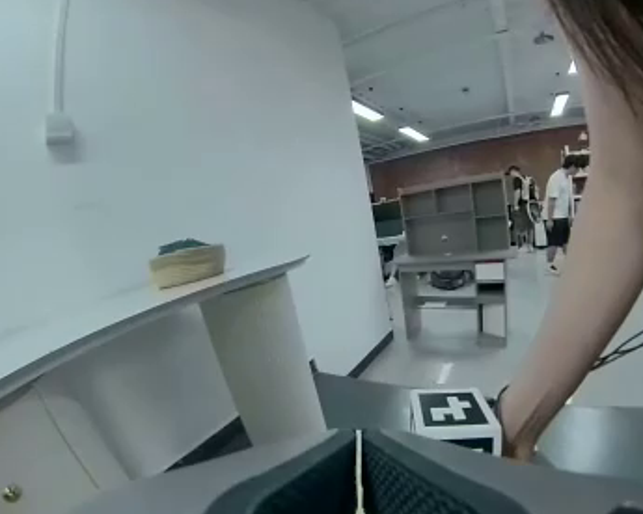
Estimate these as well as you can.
distance camera the spot at <133, 101>
Options: 202.7 cm | 42.1 cm | 92.4 cm
92.4 cm

Say the depth of the spot at <506, 341>.
Options: 181.6 cm | 104.1 cm
181.6 cm

Now find how far the spot at <133, 101> is from the spot at <191, 149>.
Options: 30.1 cm | 14.4 cm
30.1 cm

